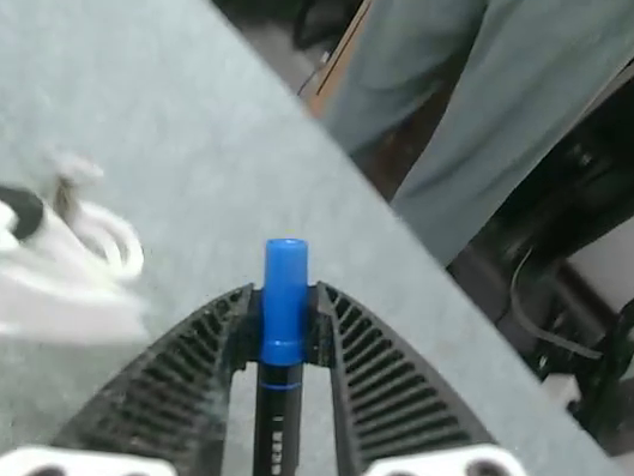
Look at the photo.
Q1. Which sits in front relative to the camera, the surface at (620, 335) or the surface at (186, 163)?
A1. surface at (186, 163)

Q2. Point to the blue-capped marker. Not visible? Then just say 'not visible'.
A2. (284, 273)

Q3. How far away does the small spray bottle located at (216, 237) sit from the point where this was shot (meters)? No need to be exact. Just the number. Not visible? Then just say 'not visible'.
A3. not visible

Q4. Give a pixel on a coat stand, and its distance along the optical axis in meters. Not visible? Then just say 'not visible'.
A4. not visible

